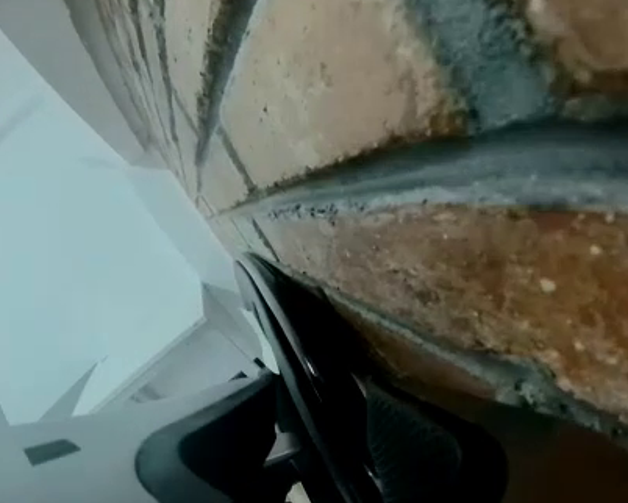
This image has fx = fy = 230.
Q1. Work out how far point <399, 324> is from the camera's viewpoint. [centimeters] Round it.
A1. 9

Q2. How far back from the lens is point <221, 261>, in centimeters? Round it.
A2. 113

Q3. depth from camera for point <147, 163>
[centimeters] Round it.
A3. 93

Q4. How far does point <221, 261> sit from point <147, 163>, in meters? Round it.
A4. 0.59

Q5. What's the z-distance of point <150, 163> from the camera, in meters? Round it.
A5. 0.93

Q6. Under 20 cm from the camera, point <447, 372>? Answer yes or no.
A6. Yes

